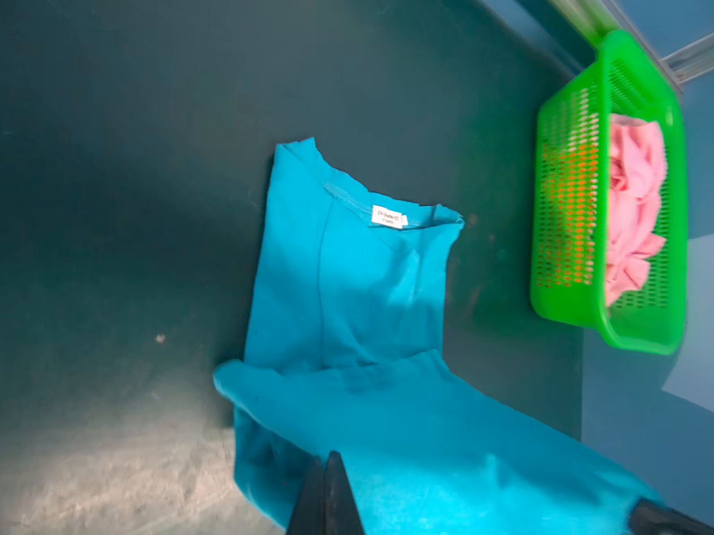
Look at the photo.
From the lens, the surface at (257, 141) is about 0.250 m away.
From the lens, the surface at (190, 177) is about 0.220 m away.
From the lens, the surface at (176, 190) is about 0.215 m away.
